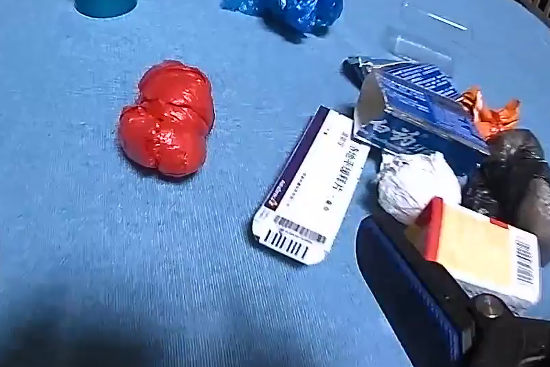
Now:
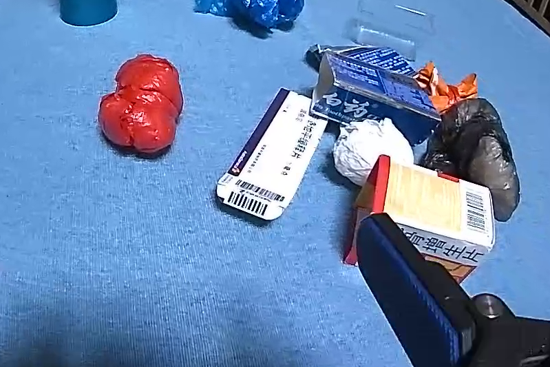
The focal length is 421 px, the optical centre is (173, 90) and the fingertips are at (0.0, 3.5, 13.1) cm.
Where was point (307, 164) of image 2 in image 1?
[350, 197]
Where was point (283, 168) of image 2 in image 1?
[324, 202]
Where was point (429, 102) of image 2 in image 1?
[475, 131]
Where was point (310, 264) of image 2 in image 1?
[349, 313]
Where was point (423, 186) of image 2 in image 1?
[477, 235]
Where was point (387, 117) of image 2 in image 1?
[438, 150]
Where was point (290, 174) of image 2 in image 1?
[332, 210]
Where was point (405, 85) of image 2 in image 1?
[453, 111]
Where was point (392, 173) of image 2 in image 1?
[445, 220]
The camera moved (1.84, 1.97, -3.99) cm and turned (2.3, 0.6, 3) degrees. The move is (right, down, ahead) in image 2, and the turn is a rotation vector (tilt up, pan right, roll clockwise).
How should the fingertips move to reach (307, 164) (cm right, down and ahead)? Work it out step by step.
In image 1: (350, 197)
Lens distortion: too large to triangulate
Depth ≈ 27.9 cm
Right of the camera ≈ 9.3 cm
Down from the camera ≈ 5.1 cm
Offset = (right, down, depth) − fingertips = (9.3, 5.1, 27.9) − (0.0, 3.5, 13.1) = (9.3, 1.6, 14.8) cm
Would closing now pinch that exact spot? no
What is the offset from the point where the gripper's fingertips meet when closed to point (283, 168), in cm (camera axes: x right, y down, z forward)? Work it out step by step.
In image 1: (324, 202)
Lens distortion: too large to triangulate
Depth ≈ 27.5 cm
Right of the camera ≈ 7.4 cm
Down from the camera ≈ 5.3 cm
Offset = (right, down, depth) − fingertips = (7.4, 5.3, 27.5) − (0.0, 3.5, 13.1) = (7.4, 1.8, 14.4) cm
Would closing now pinch that exact spot? no
